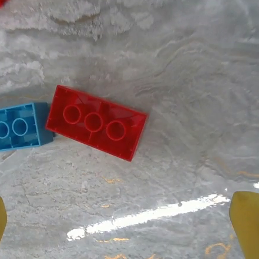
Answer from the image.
Question: Please say if the loose red brick at (95, 123) is on the left or right of the tool.
Answer: left

Question: Sighting down the gripper, is the blue brick at (2, 128) within 2 inches of that line?
Answer: No.

Question: How far away along the pointing direction is the blue brick at (2, 128) from the gripper fingertips? Report lengths in inches. A rough figure will do. Just the number.
Answer: 3

Question: Quick check: fingertips to the loose red brick at (95, 123), along the approach axis, how far? Report lengths in inches. A rough figure will do. Just the number.
Answer: 3

